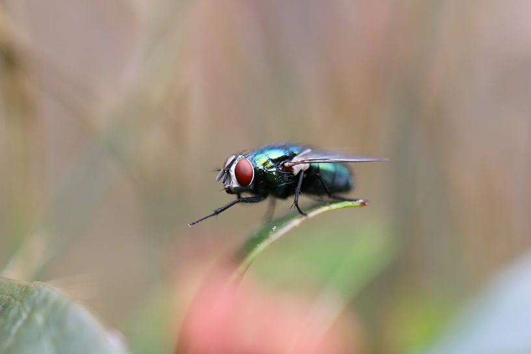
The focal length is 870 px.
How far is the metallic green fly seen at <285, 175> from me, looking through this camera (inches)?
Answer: Around 2.2 inches
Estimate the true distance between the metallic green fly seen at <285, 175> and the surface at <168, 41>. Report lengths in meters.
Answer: Around 0.016 meters
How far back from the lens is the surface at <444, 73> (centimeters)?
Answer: Around 7.7 centimeters
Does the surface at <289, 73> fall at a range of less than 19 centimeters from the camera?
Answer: Yes
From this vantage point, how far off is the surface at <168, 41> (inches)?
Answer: Around 2.6 inches
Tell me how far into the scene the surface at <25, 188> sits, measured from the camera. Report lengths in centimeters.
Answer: Around 5.9 centimeters
